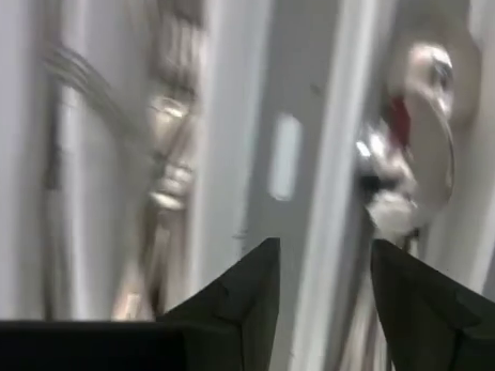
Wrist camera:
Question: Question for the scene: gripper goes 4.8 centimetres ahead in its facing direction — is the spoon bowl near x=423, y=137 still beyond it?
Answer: no

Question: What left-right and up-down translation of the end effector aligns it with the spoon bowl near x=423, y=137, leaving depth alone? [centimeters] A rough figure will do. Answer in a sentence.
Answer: Centering the claw on the spoon bowl near x=423, y=137 means moving it 4 centimetres right and 3 centimetres up.

